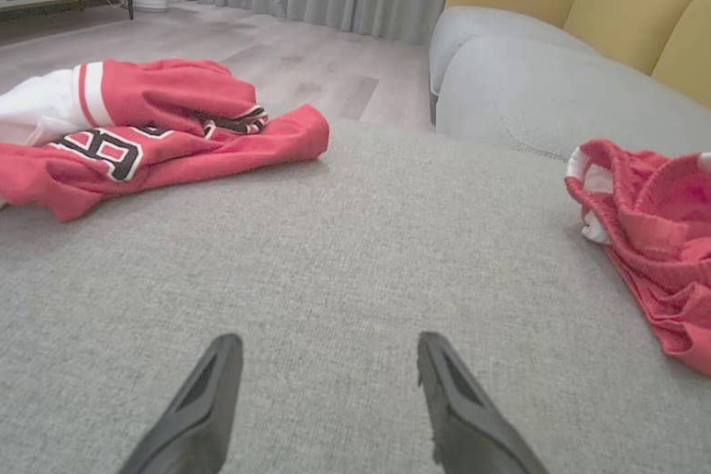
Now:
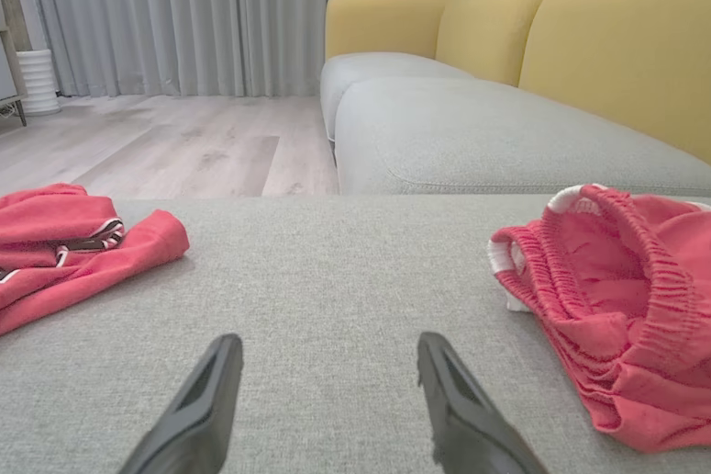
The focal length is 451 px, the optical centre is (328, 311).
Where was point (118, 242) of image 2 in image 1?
[261, 129]
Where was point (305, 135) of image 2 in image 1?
[405, 84]
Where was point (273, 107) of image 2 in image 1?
[378, 48]
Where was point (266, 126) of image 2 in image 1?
[367, 67]
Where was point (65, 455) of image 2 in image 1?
[212, 305]
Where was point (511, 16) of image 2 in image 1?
out of view
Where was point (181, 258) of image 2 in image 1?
[315, 160]
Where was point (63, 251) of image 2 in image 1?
[211, 125]
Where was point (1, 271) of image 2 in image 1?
[157, 128]
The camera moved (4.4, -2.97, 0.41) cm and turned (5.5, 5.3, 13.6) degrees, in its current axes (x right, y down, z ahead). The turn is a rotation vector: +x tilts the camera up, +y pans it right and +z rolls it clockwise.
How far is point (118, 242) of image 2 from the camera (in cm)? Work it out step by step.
In image 1: (261, 129)
Lens distortion: small
Without the rotation = (261, 129) rotated by (-5.5, -5.3, -13.6) degrees = (185, 199)
Disparity in x = 185 - 118 = 67 px
Pixels from centre = 185 - 328 = -143 px
Depth = (focal length * move right - pixels from centre * move ahead) / disparity = (451 * 4.4 - (-143) * 0.41) / 67 = (1984.4 - (-58.63)) / 67 = 2043.03 / 67 = 30.5 cm
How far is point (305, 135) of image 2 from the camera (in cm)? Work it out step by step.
In image 1: (405, 84)
Lens distortion: small
Without the rotation = (405, 84) rotated by (-5.5, -5.3, -13.6) degrees = (313, 131)
Disparity in x = 313 - 305 = 8 px, too small to triangulate
Depth by eye ≈ 231.4 cm
